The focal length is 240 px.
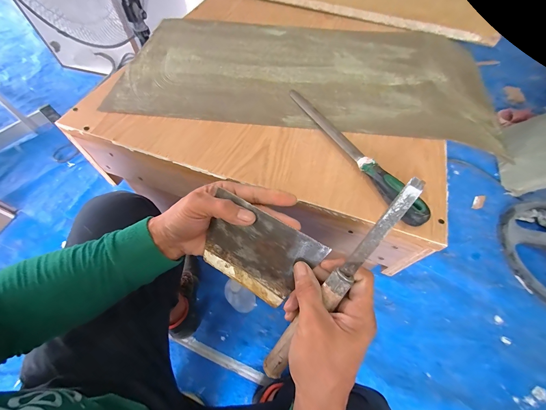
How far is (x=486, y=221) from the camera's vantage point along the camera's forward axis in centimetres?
104.1

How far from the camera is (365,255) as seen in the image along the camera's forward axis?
242 mm

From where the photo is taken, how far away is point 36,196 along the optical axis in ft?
3.440

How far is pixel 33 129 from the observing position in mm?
1194

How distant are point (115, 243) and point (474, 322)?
1.109 metres

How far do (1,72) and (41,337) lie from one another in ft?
6.868

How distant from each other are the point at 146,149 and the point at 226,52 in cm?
28.3

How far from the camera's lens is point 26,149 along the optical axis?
46.38 inches

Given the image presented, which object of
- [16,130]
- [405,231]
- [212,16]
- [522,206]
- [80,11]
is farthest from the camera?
[16,130]

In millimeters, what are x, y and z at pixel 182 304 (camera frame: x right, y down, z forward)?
(-264, 288, 709)

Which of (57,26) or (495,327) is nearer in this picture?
(57,26)

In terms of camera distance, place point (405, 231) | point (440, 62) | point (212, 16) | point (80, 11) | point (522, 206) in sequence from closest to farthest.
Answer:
1. point (405, 231)
2. point (440, 62)
3. point (212, 16)
4. point (80, 11)
5. point (522, 206)

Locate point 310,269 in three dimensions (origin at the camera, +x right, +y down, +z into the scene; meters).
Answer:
(0.041, 0.072, 0.269)

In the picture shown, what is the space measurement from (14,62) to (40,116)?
740mm

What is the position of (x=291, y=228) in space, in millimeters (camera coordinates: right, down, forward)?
(21, 27, 277)

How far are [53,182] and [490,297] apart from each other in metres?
1.835

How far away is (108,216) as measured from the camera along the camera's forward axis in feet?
1.485

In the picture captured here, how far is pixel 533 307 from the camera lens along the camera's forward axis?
2.825 ft

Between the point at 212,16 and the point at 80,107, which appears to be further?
the point at 212,16

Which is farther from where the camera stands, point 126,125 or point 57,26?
point 57,26

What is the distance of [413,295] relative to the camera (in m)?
0.854

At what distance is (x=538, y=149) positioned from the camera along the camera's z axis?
3.359 ft

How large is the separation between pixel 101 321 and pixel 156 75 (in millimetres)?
453
